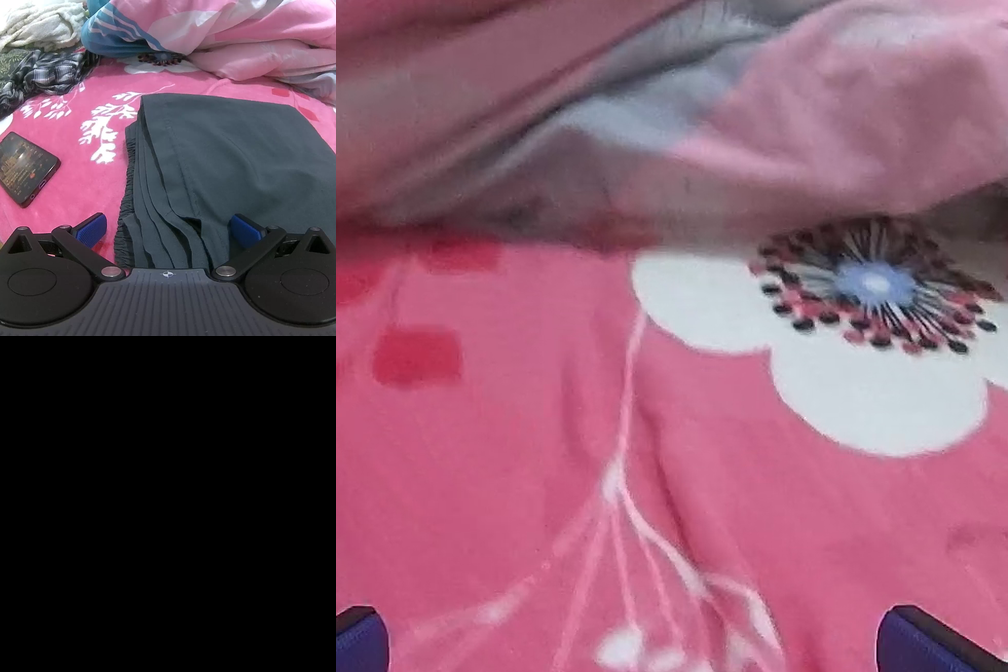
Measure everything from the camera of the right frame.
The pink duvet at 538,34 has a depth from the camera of 36.9 cm.
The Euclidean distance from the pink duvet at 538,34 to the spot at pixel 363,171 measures 11.7 cm.
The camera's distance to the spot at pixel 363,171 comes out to 38.0 cm.
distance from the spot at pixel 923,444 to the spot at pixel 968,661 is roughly 21.2 cm
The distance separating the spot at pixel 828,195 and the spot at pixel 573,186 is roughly 13.5 cm.
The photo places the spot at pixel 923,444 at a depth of 30.4 cm.
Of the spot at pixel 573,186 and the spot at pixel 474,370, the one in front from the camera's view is the spot at pixel 474,370.
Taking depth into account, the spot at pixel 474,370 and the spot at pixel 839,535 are 17.3 cm apart.
